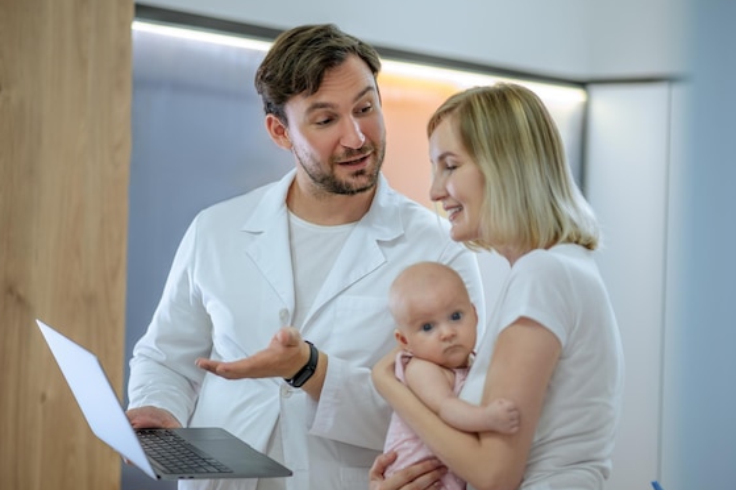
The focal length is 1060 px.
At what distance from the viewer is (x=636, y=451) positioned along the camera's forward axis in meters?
4.83

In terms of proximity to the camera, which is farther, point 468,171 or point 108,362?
point 108,362

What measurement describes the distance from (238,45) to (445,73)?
40.7 inches

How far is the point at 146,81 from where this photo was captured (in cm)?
370

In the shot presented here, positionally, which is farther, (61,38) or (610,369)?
(61,38)

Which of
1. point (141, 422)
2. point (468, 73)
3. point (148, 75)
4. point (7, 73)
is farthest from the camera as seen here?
point (468, 73)

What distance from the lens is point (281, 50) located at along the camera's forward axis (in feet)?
7.41

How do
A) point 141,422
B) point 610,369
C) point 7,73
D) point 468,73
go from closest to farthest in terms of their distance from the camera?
point 610,369 → point 141,422 → point 7,73 → point 468,73

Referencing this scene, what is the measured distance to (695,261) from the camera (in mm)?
827

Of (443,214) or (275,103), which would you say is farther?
(443,214)

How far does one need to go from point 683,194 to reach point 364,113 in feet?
4.65

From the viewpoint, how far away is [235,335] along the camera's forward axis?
7.27ft

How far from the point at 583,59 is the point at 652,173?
62cm

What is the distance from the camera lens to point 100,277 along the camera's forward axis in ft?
10.8

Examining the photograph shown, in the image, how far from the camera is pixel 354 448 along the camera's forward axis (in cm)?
212

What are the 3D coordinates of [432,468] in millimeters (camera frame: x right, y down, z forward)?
(104, 359, 1703)

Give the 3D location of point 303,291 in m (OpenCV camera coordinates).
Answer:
(-0.14, 0.10, 2.23)

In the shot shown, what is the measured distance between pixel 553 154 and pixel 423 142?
288 cm

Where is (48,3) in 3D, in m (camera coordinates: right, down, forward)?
(-0.97, -0.73, 3.19)

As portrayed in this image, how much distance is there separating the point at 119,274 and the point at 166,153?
0.59 metres

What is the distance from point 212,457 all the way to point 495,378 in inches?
20.8

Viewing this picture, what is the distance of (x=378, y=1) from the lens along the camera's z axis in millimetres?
4322

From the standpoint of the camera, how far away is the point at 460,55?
459cm
